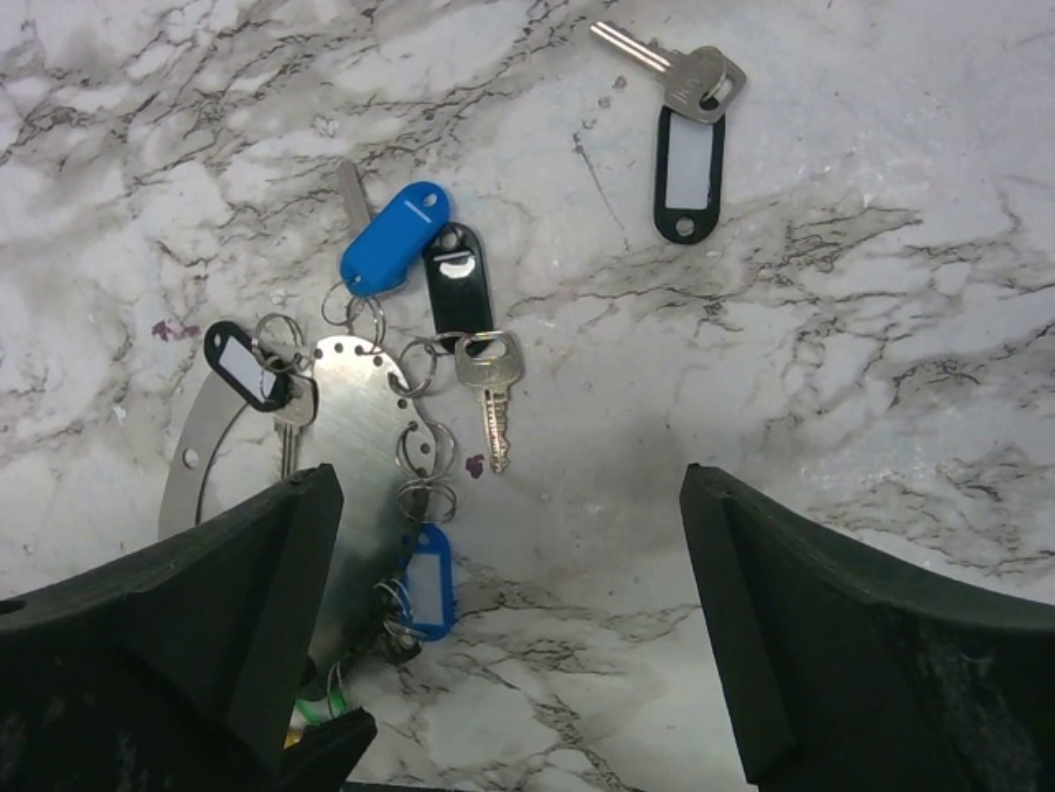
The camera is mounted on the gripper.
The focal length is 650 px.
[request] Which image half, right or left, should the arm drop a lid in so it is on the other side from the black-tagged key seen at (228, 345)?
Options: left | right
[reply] right
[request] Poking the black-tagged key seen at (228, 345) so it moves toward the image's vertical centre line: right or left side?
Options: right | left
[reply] left
